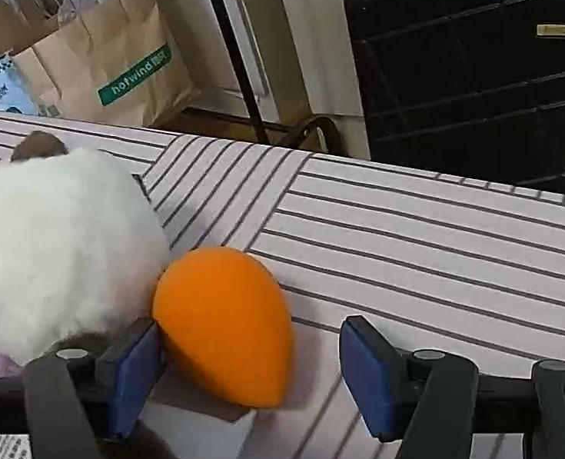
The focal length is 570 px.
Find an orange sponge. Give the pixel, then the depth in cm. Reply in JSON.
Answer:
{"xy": [228, 324], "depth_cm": 13.7}

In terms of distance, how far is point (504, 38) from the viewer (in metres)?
0.646

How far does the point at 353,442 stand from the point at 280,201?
105 mm

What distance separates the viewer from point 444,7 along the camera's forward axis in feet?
2.135

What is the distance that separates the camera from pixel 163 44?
1151 millimetres

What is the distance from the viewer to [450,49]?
2.257 feet

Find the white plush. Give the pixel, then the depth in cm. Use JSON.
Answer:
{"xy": [55, 254], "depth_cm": 14.4}

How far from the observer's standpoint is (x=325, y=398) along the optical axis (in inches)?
6.43

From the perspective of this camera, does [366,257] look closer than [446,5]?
Yes

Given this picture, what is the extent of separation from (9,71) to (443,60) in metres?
0.871

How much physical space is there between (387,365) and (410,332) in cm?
7.3

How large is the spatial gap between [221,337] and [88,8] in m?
1.085

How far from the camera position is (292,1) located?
996 millimetres

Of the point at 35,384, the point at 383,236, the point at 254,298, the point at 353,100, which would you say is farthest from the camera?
the point at 353,100

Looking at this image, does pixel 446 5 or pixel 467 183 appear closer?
pixel 467 183

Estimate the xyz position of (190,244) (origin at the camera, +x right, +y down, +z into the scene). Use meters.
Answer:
(-0.036, 0.006, 0.221)

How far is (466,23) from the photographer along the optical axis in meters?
0.653

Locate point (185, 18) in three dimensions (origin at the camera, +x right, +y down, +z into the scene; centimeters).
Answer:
(-22.4, -49.3, 127.1)

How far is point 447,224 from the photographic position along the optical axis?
7.85 inches
